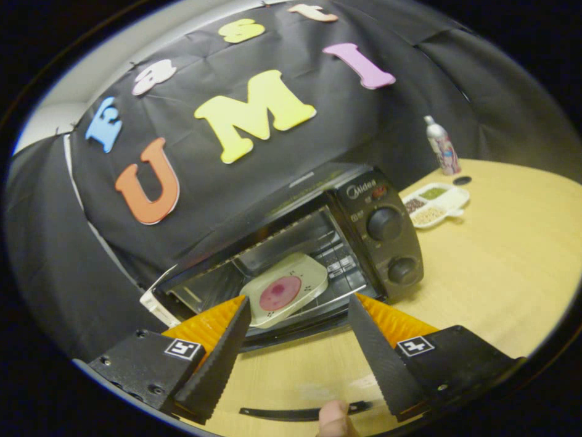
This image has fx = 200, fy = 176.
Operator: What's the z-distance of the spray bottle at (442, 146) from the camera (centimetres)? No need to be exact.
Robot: 44 centimetres
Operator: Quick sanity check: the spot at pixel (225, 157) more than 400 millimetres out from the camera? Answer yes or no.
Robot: Yes
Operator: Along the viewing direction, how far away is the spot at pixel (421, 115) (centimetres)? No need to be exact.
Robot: 60 centimetres
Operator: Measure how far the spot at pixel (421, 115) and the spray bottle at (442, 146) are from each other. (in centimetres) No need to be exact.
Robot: 31 centimetres
